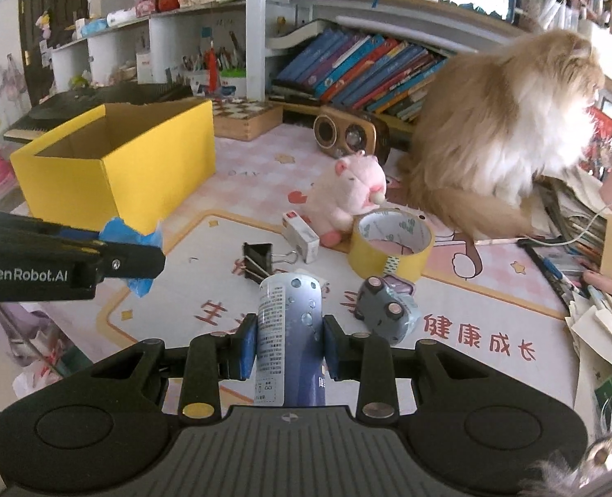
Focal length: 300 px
Work out how far the spot at (x=301, y=37) is from the camera's viewpoint. Report lengths in centimeters. Leave out the unit.
55.5
Which is nearest the camera out of the spot at (x=532, y=340) and the spot at (x=464, y=190)?
spot at (x=532, y=340)
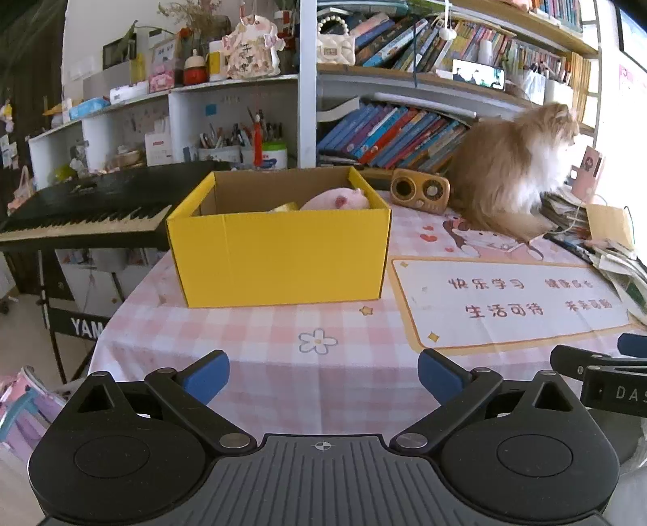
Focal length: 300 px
Work out how far the spot at (x=143, y=319) is from the camera's viewpoint. Report lengths in centimeters. Leave out the unit.
31.7
Which is nearest the camera out of the spot at (x=485, y=376) and the spot at (x=455, y=182)?
spot at (x=485, y=376)
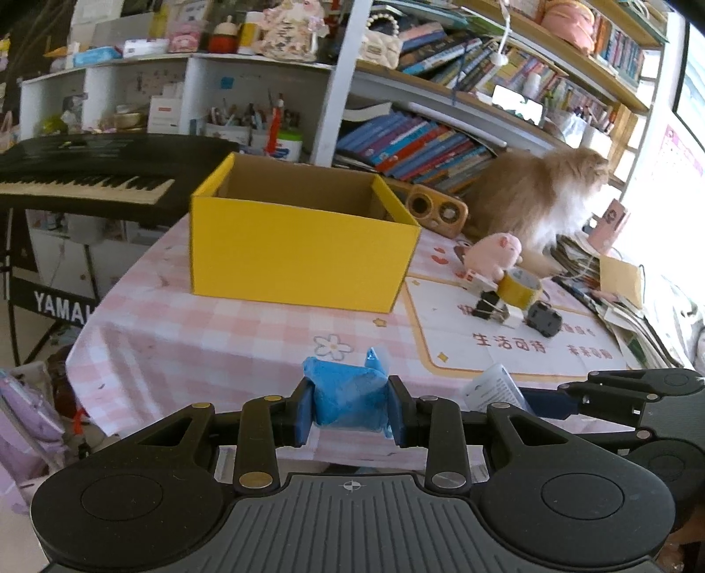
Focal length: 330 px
Work out how far the spot at (x=150, y=176) is from the camera's viewpoint. Report lengths in centimeters. Leave out the unit.
55.3
Which is nearest the camera out of the spot at (x=407, y=56) and the spot at (x=556, y=377)?
spot at (x=556, y=377)
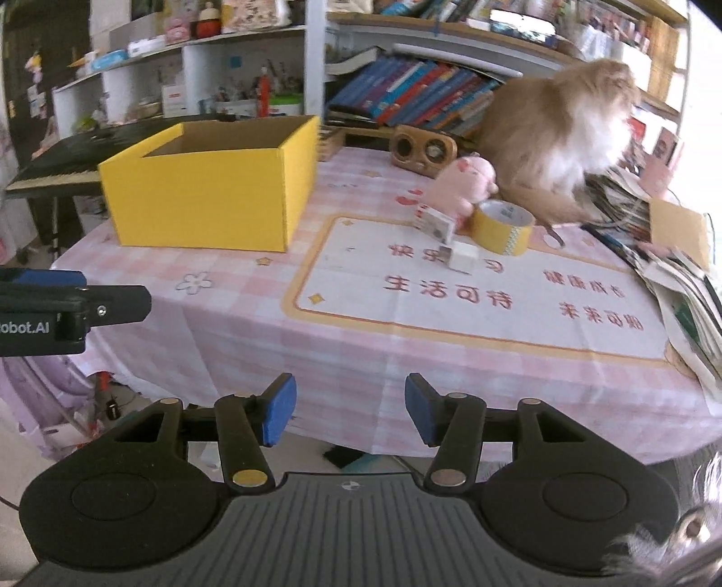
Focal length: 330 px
Work out how far the spot at (x=363, y=418) is from the camera's viewpoint. Report lengths in centimeters. Leave out the unit.
32.6
Which is nearest the camera out of the spot at (x=71, y=175) and the spot at (x=369, y=13)?
spot at (x=369, y=13)
